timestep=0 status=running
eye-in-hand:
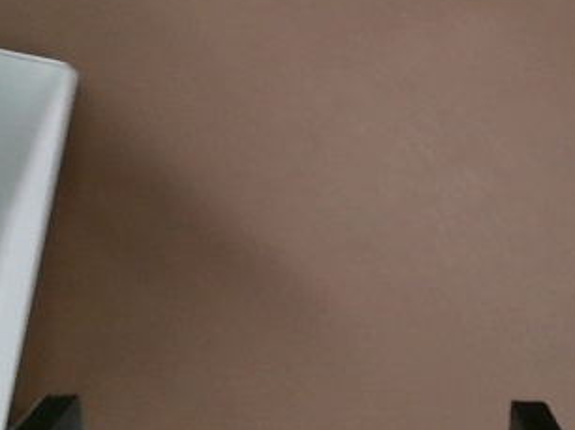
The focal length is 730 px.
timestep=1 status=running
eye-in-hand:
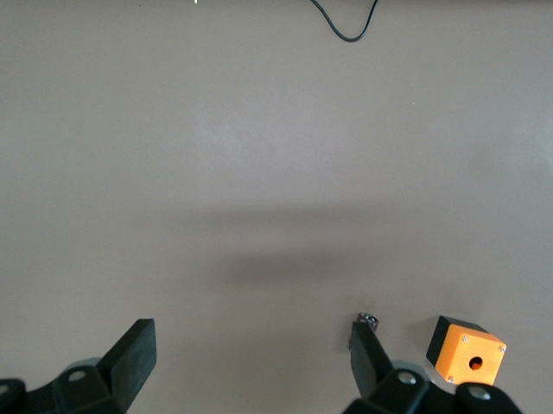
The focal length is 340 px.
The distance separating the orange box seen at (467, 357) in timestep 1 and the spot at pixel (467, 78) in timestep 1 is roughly 416 millimetres.
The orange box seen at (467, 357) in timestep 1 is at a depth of 488 millimetres.
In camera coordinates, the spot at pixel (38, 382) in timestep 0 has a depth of 456 millimetres.
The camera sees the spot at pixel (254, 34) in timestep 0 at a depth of 433 millimetres.
